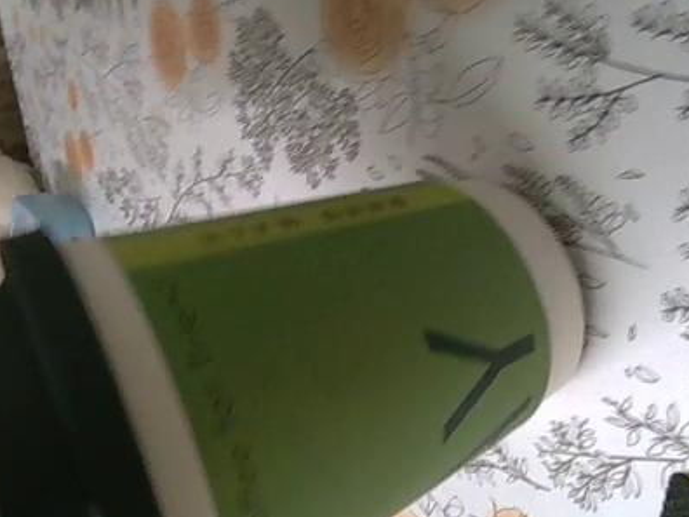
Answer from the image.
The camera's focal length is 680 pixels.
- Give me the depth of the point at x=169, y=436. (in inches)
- about 3.9 in
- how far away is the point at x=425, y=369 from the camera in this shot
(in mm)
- about 128 mm
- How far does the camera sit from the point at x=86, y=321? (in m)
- about 0.102 m
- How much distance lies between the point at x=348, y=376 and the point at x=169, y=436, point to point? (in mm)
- about 33 mm
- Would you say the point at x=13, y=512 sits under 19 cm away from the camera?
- yes
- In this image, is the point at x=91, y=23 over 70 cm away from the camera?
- no
